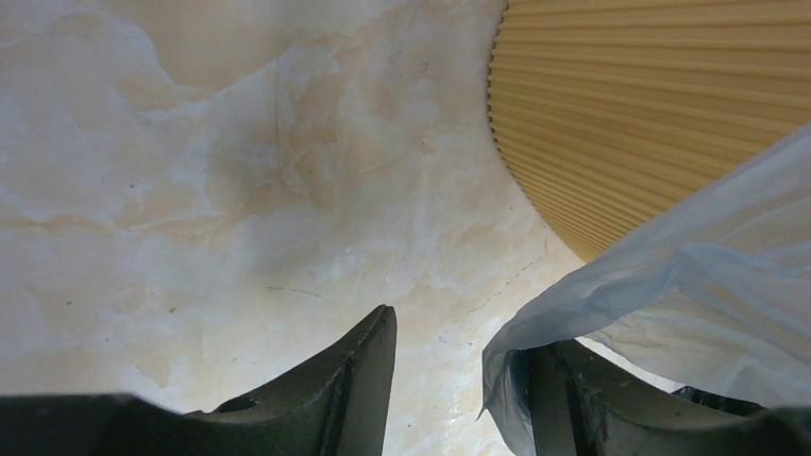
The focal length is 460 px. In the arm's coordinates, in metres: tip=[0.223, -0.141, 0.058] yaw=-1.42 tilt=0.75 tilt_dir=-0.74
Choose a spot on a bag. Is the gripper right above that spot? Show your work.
Bag: at (740, 297)
Going straight down, the gripper lands at: (458, 314)
Gap right in the picture ≈ 0.016 m
Gap up in the picture ≈ 0.035 m
Picture right, in the arm's axes = (cos(yaw), sin(yaw)) = (cos(-1.42), sin(-1.42)) = (0.150, -0.989)
Picture up, in the arm's axes = (-sin(yaw), cos(yaw)) = (0.989, 0.150)
Move = gap right · picture right + gap up · picture up = 0.016 · (0.150, -0.989) + 0.035 · (0.989, 0.150) = (0.037, -0.011) m
Goal = tip + move = (0.223, -0.141) + (0.037, -0.011) = (0.260, -0.152) m
Distance to move = √(0.037² + (-0.011)²) = 0.039 m
Lined up (within 0.02 m)? 0.039 ≥ 0.02, so no
